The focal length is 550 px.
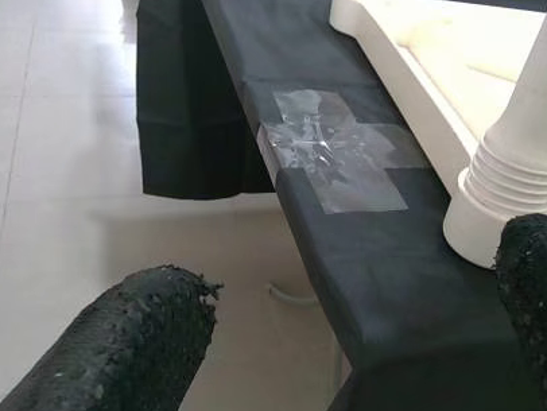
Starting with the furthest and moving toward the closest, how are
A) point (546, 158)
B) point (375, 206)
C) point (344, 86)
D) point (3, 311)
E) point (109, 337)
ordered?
point (3, 311)
point (344, 86)
point (375, 206)
point (546, 158)
point (109, 337)

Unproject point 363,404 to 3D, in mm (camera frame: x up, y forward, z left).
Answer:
(-93, 247, -42)

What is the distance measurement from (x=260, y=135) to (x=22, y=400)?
34.8cm

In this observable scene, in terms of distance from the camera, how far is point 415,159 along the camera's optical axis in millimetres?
384

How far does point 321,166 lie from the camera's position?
36.0cm

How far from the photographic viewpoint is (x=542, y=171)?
0.255 meters

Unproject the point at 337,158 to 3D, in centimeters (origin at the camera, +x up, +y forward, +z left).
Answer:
(3.1, 36.9, -4.4)

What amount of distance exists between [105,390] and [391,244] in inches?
10.09

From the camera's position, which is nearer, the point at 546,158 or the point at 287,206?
the point at 546,158

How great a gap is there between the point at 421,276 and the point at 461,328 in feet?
0.126

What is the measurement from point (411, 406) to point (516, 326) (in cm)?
18.2

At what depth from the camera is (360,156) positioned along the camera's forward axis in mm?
374

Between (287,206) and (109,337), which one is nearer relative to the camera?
(109,337)

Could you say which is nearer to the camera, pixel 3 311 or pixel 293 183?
pixel 293 183

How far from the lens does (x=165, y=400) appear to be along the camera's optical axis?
82mm

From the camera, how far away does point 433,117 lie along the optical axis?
1.259 ft

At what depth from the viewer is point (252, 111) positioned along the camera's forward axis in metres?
0.422

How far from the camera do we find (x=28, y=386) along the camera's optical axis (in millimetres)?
64

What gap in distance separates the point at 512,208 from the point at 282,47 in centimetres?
30.3

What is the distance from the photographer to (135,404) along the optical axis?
0.071 metres

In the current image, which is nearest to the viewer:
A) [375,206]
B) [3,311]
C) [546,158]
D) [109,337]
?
[109,337]

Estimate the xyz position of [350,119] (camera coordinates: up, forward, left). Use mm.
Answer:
(64, 414, -59)

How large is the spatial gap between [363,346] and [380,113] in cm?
23.1
